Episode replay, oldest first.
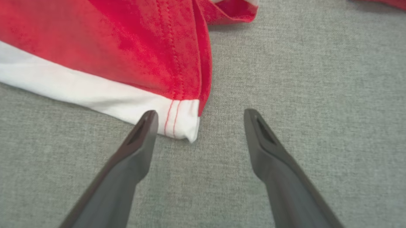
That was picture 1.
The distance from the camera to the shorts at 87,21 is 4 inches.
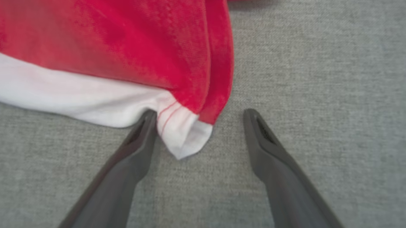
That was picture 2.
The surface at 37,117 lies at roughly 4 inches from the camera.
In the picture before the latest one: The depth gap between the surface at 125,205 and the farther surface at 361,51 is 3 inches.
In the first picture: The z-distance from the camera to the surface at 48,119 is 5 inches.
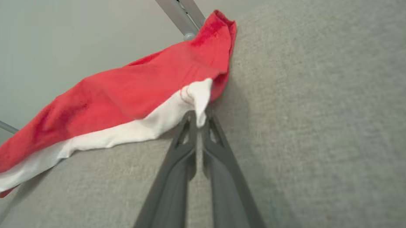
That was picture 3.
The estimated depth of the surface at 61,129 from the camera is 8 inches.
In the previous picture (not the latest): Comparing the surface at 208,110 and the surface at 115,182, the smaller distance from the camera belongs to the surface at 115,182.
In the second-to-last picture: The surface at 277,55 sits 4 inches from the camera.
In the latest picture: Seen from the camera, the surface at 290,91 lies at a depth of 4 inches.
